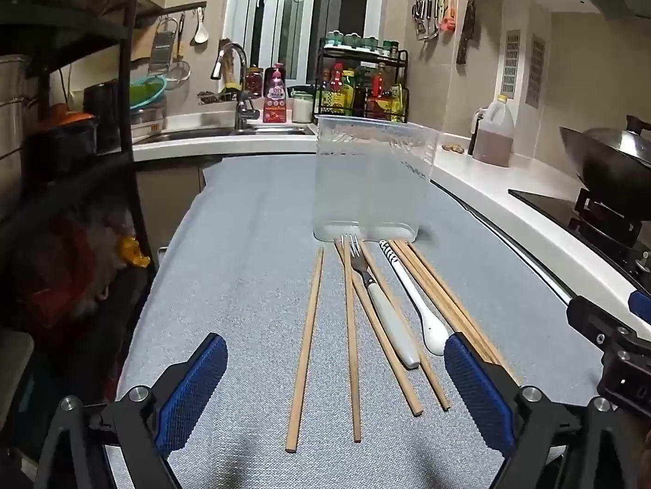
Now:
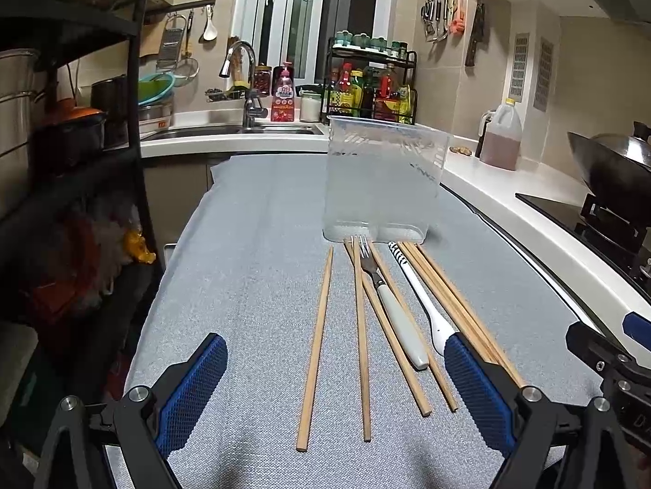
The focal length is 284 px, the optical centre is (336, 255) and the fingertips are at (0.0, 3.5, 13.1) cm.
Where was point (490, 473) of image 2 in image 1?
[485, 473]
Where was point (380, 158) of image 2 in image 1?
[370, 157]
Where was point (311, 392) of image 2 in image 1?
[301, 392]
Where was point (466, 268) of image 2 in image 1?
[458, 265]
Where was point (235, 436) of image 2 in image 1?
[224, 437]
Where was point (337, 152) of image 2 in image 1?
[326, 152]
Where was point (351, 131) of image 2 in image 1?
[340, 130]
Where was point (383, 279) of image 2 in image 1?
[374, 278]
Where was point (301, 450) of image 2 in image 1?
[290, 451]
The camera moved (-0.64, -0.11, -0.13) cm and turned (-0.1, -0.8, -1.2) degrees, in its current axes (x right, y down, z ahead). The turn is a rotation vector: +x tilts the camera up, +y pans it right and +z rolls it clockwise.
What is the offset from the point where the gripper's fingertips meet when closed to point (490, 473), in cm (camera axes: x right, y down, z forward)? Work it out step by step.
Same point in image 1: (485, 473)
Lens distortion: too large to triangulate
Estimated depth ≈ 12.1 cm
Right of the camera ≈ 9.9 cm
Down from the camera ≈ 14.0 cm
From the fingertips = (right, down, depth) − fingertips = (9.9, 14.0, 12.1) − (0.0, 3.5, 13.1) = (9.9, 10.5, -1.0) cm
Between the fingers? no
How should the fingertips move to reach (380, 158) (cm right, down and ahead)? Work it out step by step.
Same point in image 1: (370, 157)
Lens distortion: small
Without the rotation = (370, 157) rotated by (0.1, 0.8, 1.2) degrees = (376, 157)
Shift in x = 376 − 380 = -4 px, too small to triangulate
Estimated depth ≈ 30.8 cm
Right of the camera ≈ 5.0 cm
Down from the camera ≈ -11.0 cm
From the fingertips = (right, down, depth) − fingertips = (5.0, -11.0, 30.8) − (0.0, 3.5, 13.1) = (5.0, -14.5, 17.7) cm
Between the fingers? no
